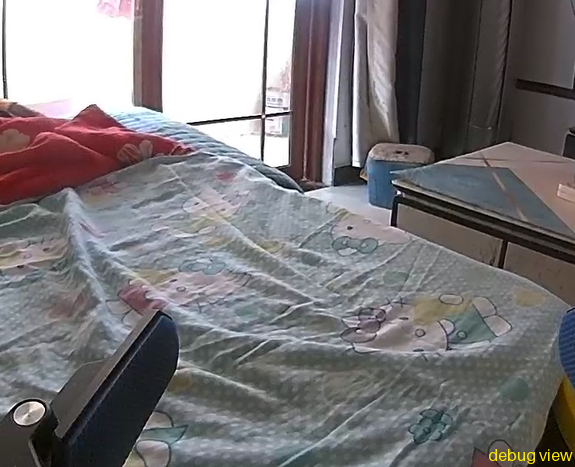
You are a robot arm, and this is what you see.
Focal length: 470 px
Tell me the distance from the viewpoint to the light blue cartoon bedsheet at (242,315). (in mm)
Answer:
348
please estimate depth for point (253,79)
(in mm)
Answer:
2097
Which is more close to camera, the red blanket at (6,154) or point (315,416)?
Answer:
point (315,416)
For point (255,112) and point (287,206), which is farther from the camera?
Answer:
point (255,112)
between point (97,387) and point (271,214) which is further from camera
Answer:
point (271,214)
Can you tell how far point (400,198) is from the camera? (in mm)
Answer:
1100
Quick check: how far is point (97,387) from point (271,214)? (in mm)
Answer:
441
